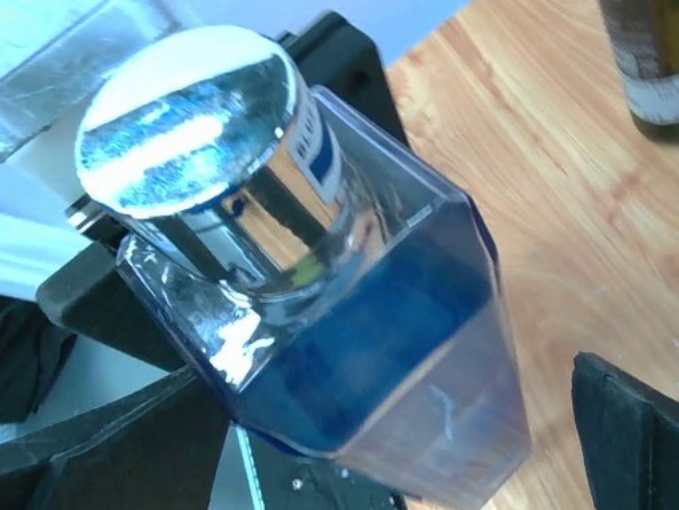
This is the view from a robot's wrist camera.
| the wine bottle located at (660, 7) from gripper fingertips | 30.9 centimeters |
| the blue bottle located at (306, 264) camera range | 8.8 centimeters |
| end effector lateral offset to the blue bottle located at (306, 264) | left by 1.2 centimeters |
